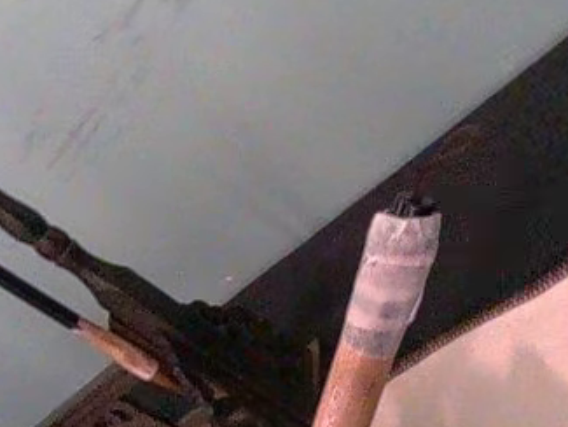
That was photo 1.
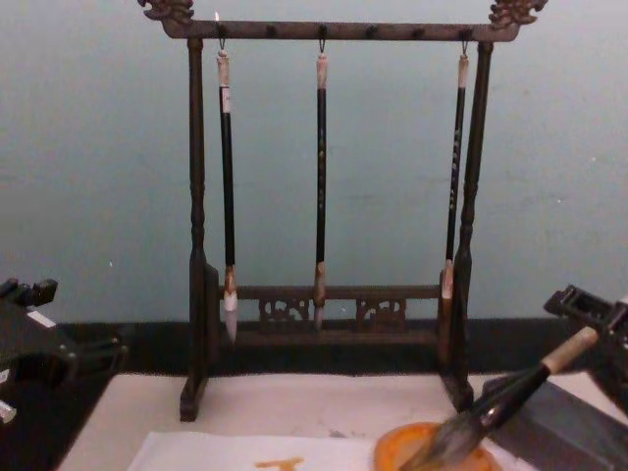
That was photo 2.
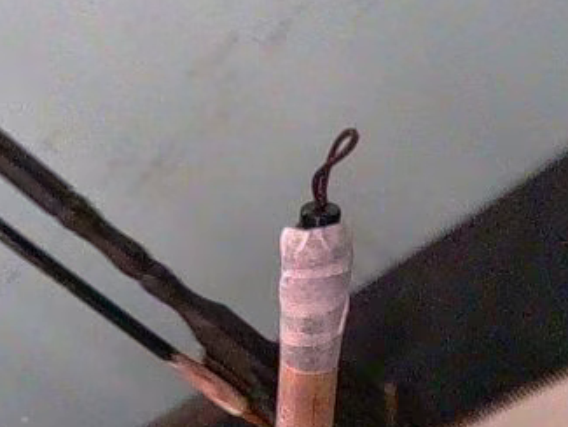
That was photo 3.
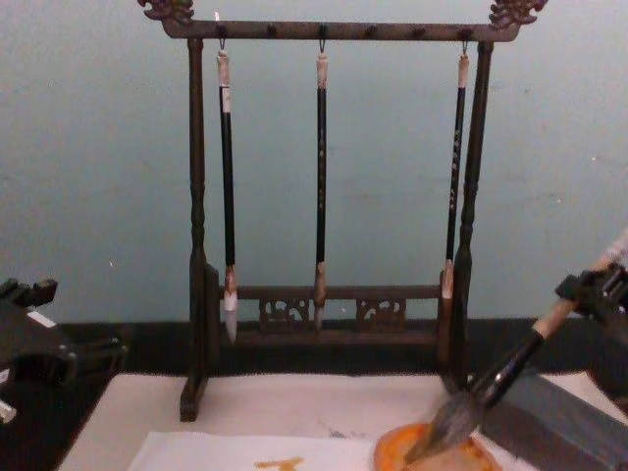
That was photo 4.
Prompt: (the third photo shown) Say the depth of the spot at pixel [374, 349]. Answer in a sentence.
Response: The camera is 419mm from the spot at pixel [374, 349].

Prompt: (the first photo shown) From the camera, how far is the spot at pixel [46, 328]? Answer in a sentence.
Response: It's about 533mm away.

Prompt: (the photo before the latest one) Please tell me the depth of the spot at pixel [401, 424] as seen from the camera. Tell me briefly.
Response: Roughly 333mm from the viewpoint.

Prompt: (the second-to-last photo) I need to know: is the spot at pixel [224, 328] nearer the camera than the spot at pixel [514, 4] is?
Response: yep

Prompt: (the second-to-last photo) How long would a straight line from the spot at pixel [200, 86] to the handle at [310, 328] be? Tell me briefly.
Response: Close to 298mm.

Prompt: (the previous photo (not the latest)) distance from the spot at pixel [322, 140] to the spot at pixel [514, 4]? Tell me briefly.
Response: Best guess: 130mm.

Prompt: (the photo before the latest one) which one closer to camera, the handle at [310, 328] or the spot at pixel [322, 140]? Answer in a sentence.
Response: The nearer one is the handle at [310, 328].

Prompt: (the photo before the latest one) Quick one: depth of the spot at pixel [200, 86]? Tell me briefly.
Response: Maybe 408mm.

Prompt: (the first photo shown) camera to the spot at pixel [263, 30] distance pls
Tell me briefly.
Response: Maybe 385mm.

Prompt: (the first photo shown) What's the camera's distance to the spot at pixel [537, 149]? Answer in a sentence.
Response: It's about 339mm away.

